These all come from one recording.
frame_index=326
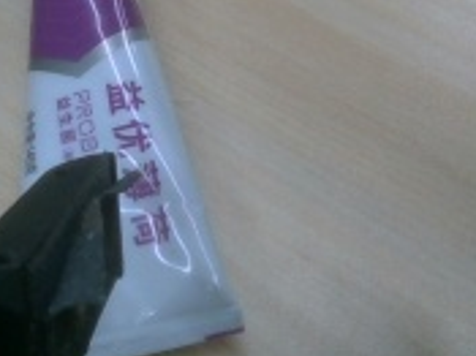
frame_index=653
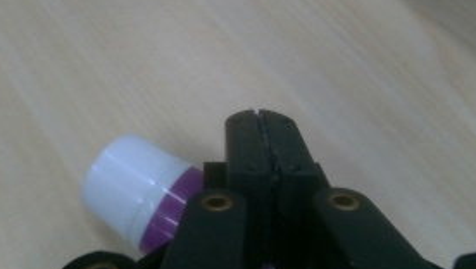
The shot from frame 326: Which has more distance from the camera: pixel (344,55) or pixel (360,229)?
Between pixel (360,229) and pixel (344,55), the one lying at greater depth is pixel (344,55).
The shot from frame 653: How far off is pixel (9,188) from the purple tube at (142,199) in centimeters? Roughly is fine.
The distance from the purple tube at (142,199) to pixel (9,188) is 7 centimeters.
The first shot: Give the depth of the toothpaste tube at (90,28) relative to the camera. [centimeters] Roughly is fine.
The toothpaste tube at (90,28) has a depth from the camera of 15 centimeters.
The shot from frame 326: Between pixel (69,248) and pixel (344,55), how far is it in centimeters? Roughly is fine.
The vector from pixel (344,55) to pixel (69,248) has a length of 12 centimeters.
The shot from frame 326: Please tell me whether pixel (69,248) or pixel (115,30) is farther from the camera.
Checking pixel (69,248) against pixel (115,30), the farther from the camera turns out to be pixel (115,30).
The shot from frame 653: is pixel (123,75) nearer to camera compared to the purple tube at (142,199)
No
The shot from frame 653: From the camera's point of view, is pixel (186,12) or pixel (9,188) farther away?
Of pixel (9,188) and pixel (186,12), the one with the larger depth is pixel (186,12).
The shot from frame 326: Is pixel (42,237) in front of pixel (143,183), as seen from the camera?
Yes
